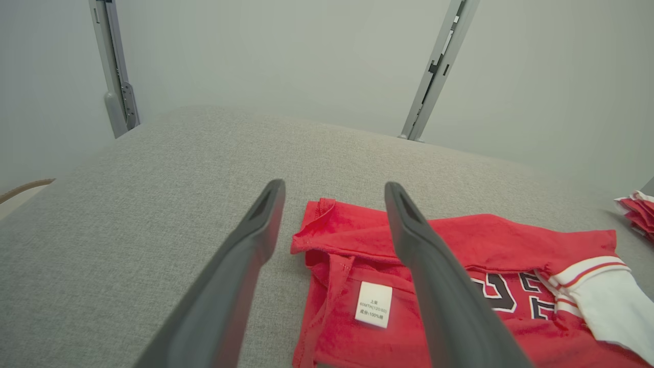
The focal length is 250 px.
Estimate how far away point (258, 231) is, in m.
0.078
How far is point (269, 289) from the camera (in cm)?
21.1
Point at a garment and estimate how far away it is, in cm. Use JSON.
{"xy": [512, 254], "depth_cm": 26.2}
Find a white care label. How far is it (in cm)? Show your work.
Position in the image: (373, 304)
Opposite edges: (370, 323), (377, 284)
Span in pixels = sqrt((377 - 370)**2 + (323 - 284)**2) = 40 px
Real span ~ 3.0 cm
Distance = focal length * real span / span in pixels = 250 * 3.0 / 40 = 18.8 cm
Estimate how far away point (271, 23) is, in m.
0.744
